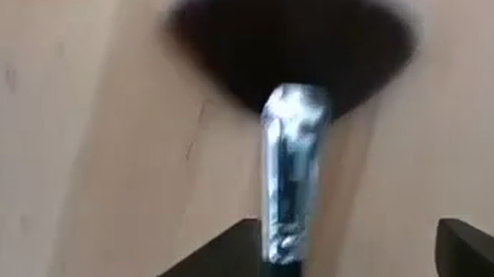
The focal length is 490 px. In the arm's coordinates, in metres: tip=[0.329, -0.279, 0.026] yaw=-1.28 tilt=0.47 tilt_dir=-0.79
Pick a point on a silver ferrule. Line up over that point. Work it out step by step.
Silver ferrule: pixel (297, 105)
Going straight down, the gripper lands at: (306, 210)
Error right in the image ~ -0.003 m
Error up in the image ~ 0.029 m
Image right, in the arm's axes = (cos(yaw), sin(yaw)) = (cos(-1.28), sin(-1.28)) = (0.287, -0.958)
Image up, in the arm's axes = (-sin(yaw), cos(yaw)) = (0.958, 0.287)
Move = error right * image right + error up * image up = -0.003 * (0.287, -0.958) + 0.029 * (0.958, 0.287) = (0.027, 0.011) m
New position = tip + move = (0.329, -0.279) + (0.027, 0.011) = (0.356, -0.268) m
Length of the move = sqrt(0.027**2 + 0.011**2) = 0.029 m
Lined up before moving (within 0.02 m)? 0.029 >= 0.02, so no
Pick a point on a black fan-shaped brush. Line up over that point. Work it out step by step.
Black fan-shaped brush: pixel (294, 26)
Going straight down, the gripper lands at: (306, 210)
Error right in the image ~ -0.001 m
Error up in the image ~ 0.050 m
Image right, in the arm's axes = (cos(yaw), sin(yaw)) = (cos(-1.28), sin(-1.28)) = (0.287, -0.958)
Image up, in the arm's axes = (-sin(yaw), cos(yaw)) = (0.958, 0.287)
Move = error right * image right + error up * image up = -0.001 * (0.287, -0.958) + 0.050 * (0.958, 0.287) = (0.048, 0.015) m
New position = tip + move = (0.329, -0.279) + (0.048, 0.015) = (0.377, -0.264) m
Length of the move = sqrt(0.048**2 + 0.015**2) = 0.050 m
Lined up before moving (within 0.02 m)? 0.050 >= 0.02, so no
